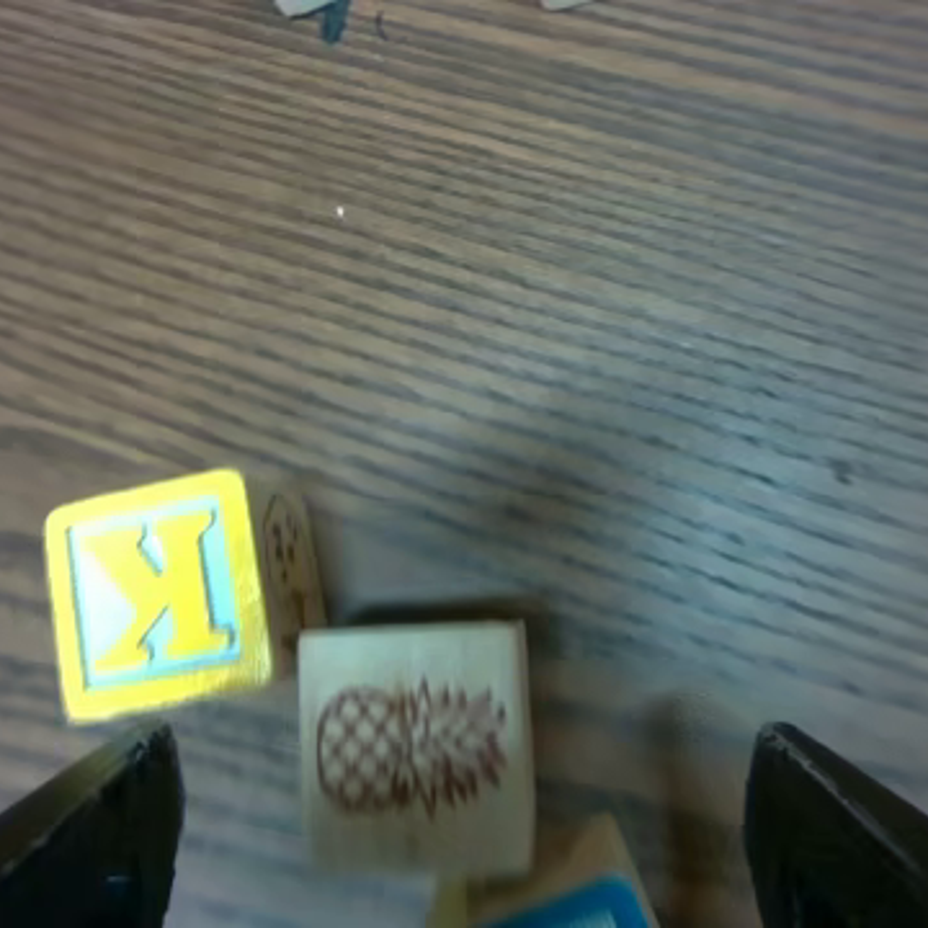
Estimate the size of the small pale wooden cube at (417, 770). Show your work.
True size: about 3.0 cm
Opposite edges: (413, 627), (420, 869)
Size in pixels = sqrt((420 - 413)^2 + (869 - 627)^2) = 242 px
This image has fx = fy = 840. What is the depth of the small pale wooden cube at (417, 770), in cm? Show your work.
Distance = focal length * true size / size in pixels = 840 * 3.0 / 242 = 10.4 cm
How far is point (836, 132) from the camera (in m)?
0.14
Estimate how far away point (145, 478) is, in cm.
14.7
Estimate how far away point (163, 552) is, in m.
0.11
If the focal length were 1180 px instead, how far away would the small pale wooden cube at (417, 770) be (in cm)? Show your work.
Distance = focal length * true size / size in pixels = 1180 * 3.0 / 242 = 14.6 cm
